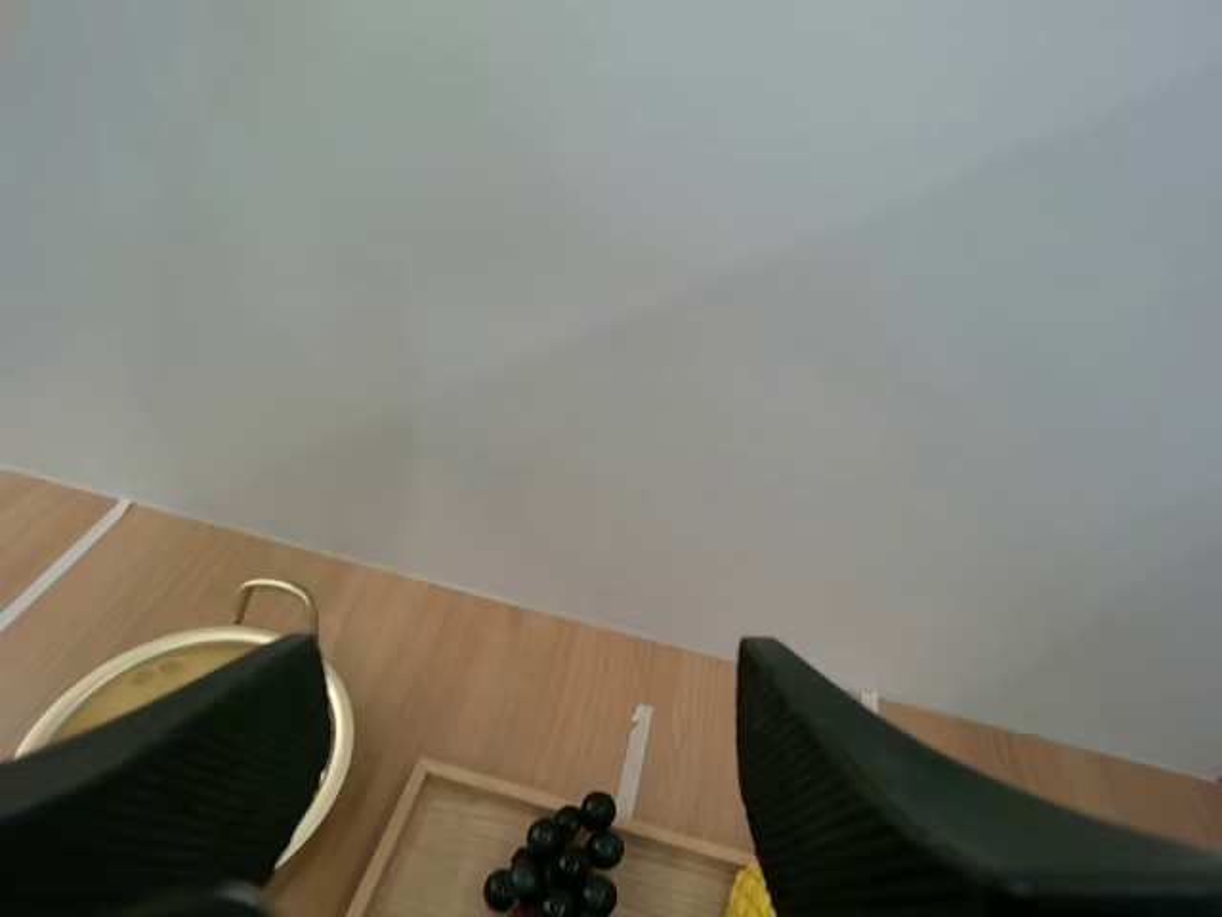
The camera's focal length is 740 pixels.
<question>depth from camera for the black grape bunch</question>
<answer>39.4 centimetres</answer>
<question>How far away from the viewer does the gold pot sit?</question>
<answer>42.2 centimetres</answer>
